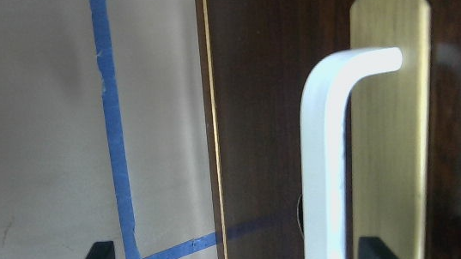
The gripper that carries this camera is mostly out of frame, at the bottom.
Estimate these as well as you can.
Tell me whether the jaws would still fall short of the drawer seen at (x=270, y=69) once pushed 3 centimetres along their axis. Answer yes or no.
Yes

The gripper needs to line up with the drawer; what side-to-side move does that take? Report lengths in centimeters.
2.2 centimetres right

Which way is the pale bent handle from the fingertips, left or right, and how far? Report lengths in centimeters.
2.6 centimetres right

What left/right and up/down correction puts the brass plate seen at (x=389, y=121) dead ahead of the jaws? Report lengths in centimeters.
5.1 centimetres right; 5.5 centimetres up

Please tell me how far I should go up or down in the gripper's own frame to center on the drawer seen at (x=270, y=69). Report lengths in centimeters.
7.0 centimetres up

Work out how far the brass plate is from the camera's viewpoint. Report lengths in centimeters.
13.5 centimetres

